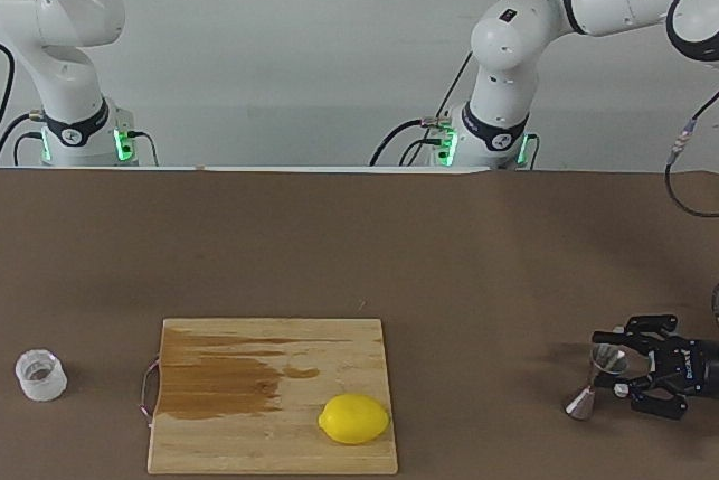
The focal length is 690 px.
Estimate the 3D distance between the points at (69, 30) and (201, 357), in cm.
57.8
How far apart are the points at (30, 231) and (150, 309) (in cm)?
27.1
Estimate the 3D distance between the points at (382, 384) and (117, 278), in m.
0.452
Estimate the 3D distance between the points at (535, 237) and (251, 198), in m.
0.488
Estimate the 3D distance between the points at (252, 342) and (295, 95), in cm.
108.4
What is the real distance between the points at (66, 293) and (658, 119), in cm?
174.3
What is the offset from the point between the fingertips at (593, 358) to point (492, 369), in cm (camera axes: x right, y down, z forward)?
-9.9, 2.6, 10.6
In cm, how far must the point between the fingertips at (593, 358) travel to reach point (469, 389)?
17.2
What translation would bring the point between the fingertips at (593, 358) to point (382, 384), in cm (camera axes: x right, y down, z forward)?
-26.7, 4.3, 7.1
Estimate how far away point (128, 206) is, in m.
1.199
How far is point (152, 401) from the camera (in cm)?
96.4
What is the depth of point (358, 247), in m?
1.144
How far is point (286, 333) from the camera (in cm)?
102.3
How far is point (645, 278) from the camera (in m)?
1.111
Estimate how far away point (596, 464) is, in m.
0.922
